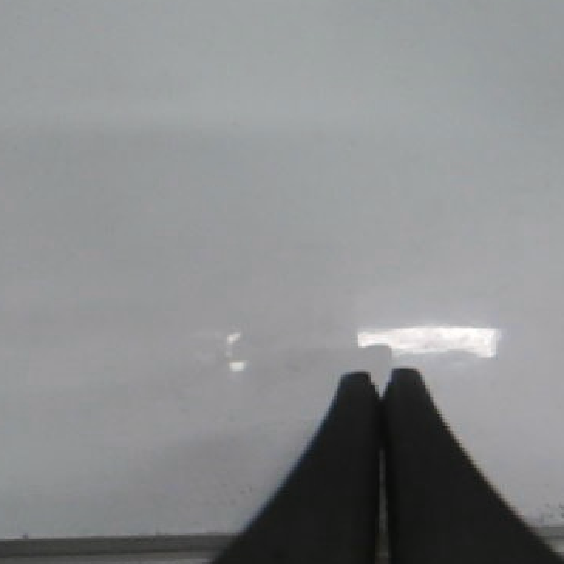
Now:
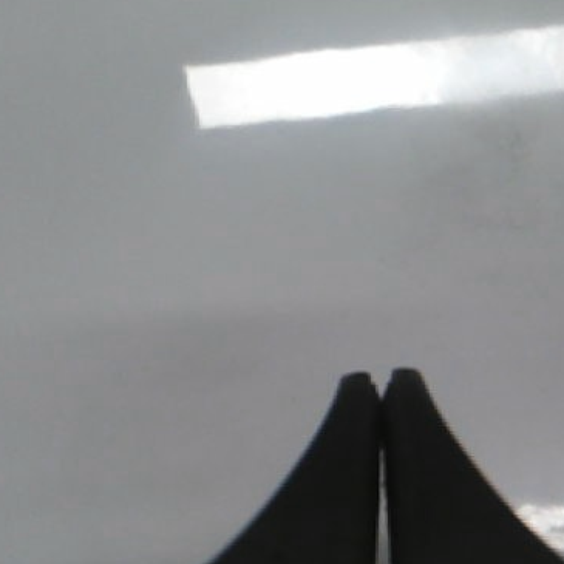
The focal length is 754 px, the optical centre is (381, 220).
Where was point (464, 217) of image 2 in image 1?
out of view
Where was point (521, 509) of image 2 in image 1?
[483, 262]
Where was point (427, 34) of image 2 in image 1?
out of view
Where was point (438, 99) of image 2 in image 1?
out of view
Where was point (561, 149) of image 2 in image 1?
out of view
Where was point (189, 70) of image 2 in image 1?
out of view
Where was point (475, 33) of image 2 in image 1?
out of view
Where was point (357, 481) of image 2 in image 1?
on the gripper
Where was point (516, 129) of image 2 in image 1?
out of view
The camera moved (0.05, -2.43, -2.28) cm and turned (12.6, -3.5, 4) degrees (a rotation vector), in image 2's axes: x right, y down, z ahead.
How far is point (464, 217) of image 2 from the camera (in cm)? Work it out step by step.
Match in image 1: out of view, so can't triangulate
Depth ~ 18.6 cm
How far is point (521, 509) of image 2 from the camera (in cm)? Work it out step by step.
Match in image 1: (483, 262)
Lens distortion: small
Corrected for the turn = (483, 262) rotated by (-12.6, 3.5, -4) degrees = (544, 425)
Parallax in y = 425 - 509 = -84 px
Pixels from centre = 425 - 220 = 205 px
Depth = (focal length * move down - pixels from centre * move ahead) / parallax = (754 * (-2.43) - 205 * (-2.28)) / (-84) = (-1832.22 - (-467.4)) / (-84) = -1364.82 / (-84) = 16.2 cm
